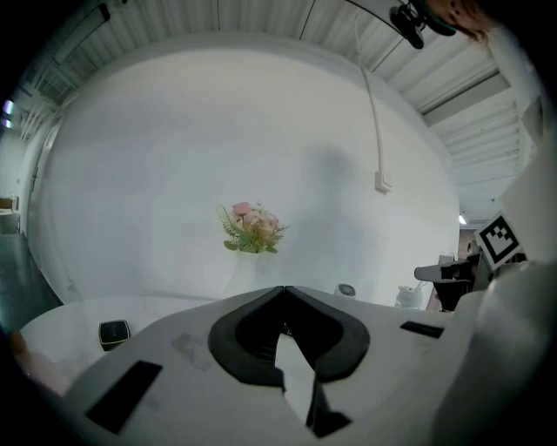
Range to the point at (x=263, y=180)? A rough figure will do.
=> about 42 centimetres
Straight-line distance, the point at (x=297, y=270) to the point at (x=361, y=140)? A rough figure will do.
=> about 66 centimetres
What's the depth of the point at (x=361, y=140) in this frame? A rough figure will do.
=> about 52 centimetres
So is the point at (x=297, y=270) further from the camera than 30 centimetres, would you say? True or false?
=> true
please estimate depth for the point at (x=244, y=260)
A rough figure will do.
=> about 41 centimetres
